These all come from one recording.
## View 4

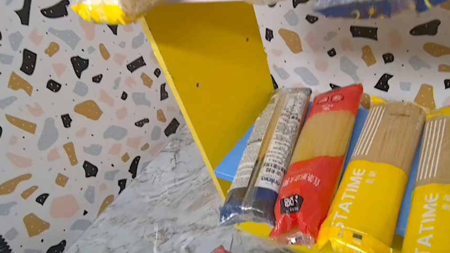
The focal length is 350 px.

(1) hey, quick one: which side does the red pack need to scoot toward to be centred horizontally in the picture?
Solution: Left.
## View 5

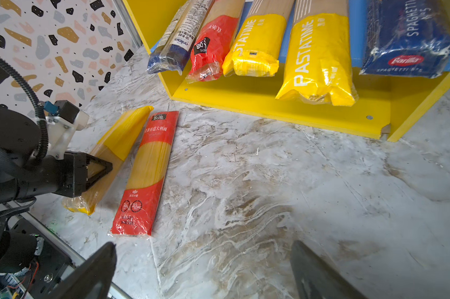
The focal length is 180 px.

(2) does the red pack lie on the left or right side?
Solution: Left.
